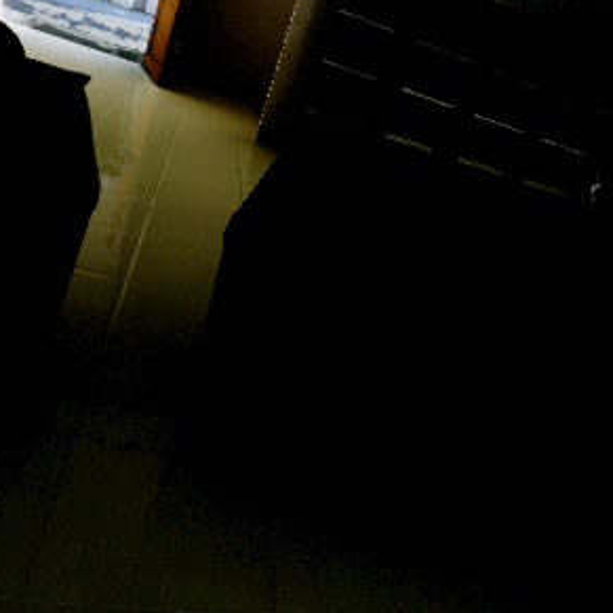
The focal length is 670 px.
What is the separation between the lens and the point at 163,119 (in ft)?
18.1

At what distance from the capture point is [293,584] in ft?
5.34

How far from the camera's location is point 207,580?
158cm

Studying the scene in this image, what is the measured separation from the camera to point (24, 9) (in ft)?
35.8

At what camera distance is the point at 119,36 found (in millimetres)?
11703

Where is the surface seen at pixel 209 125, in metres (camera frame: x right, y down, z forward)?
(-0.80, -1.59, 5.87)

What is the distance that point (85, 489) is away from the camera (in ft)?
5.63

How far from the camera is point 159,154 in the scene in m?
4.52

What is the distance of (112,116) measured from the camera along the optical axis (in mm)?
5035

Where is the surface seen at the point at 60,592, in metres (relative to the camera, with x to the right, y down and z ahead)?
(-0.47, 0.55, 1.46)

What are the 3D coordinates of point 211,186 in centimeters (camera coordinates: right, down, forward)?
(-56, -77, 425)

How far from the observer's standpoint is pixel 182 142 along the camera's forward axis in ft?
16.5
